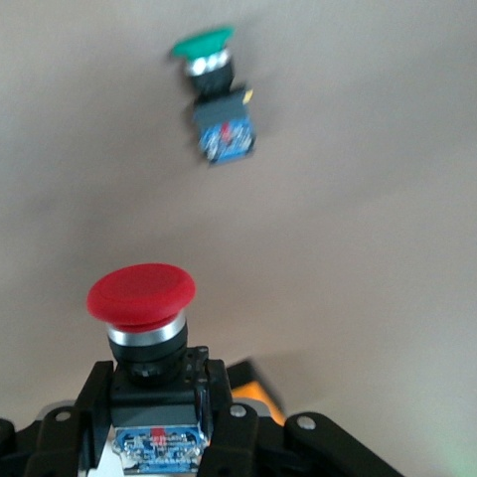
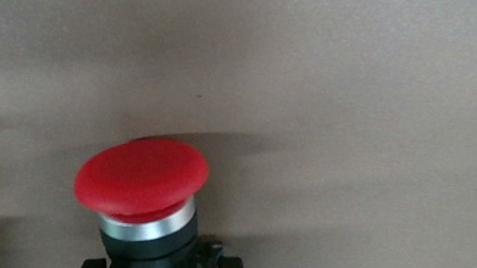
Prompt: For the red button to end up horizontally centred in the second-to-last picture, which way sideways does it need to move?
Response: right

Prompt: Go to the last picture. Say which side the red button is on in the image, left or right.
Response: left

